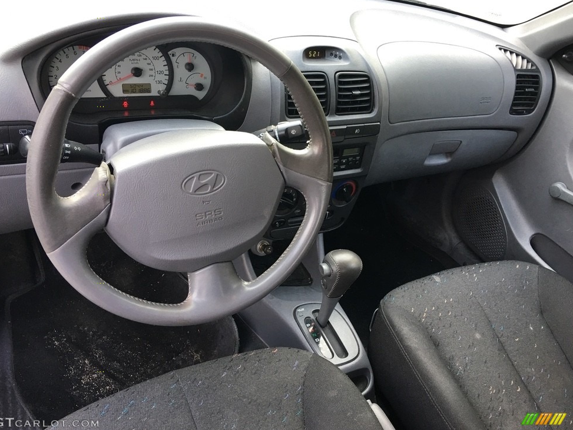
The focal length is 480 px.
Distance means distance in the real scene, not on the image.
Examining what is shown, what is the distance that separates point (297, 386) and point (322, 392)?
2.0 inches

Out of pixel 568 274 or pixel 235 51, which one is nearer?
pixel 235 51

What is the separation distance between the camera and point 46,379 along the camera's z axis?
1.40 m

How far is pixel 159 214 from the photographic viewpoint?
0.78 meters

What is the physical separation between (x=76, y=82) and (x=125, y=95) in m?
0.42

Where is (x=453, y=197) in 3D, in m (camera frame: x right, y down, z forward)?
(0.70, -0.08, 2.03)

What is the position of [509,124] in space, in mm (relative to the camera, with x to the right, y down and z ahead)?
(765, -310, 1654)

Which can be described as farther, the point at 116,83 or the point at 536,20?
the point at 536,20

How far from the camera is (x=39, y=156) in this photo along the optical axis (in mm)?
651

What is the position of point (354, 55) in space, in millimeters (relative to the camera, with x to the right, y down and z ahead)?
(183, -427, 1289)

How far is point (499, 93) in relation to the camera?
5.16 ft

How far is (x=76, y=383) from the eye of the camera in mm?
1408

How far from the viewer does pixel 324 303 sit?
1247 mm

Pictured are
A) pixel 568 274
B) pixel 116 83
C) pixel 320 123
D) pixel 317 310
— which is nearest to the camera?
pixel 320 123

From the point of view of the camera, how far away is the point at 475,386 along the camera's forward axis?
3.42ft

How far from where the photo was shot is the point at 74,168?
1.05 metres

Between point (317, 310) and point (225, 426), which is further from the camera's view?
point (317, 310)

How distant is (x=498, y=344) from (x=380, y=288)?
31.7 inches

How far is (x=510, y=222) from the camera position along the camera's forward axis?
181 centimetres

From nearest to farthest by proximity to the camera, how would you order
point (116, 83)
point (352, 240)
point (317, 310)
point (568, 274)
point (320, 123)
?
point (320, 123) < point (116, 83) < point (317, 310) < point (568, 274) < point (352, 240)

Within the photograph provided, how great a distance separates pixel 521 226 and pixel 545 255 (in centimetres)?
13

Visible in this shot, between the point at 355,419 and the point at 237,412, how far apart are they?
0.73 feet

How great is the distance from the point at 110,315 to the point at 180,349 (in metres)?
0.25
